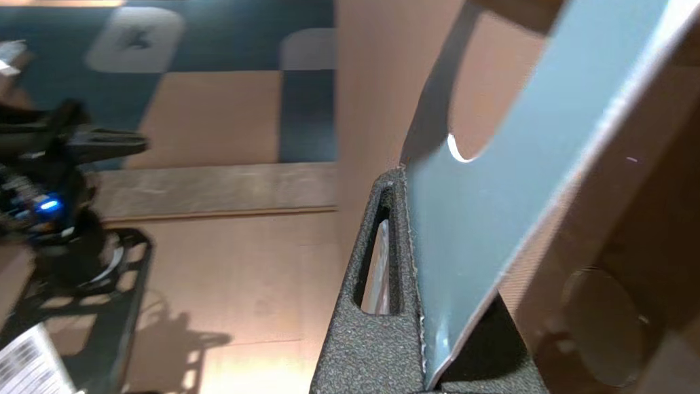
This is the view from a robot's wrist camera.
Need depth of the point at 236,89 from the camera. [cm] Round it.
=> About 185 centimeters.
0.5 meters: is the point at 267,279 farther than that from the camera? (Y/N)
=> Y.
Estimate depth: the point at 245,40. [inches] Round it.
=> About 86 inches.
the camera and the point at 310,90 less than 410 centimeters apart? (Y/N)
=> Y.
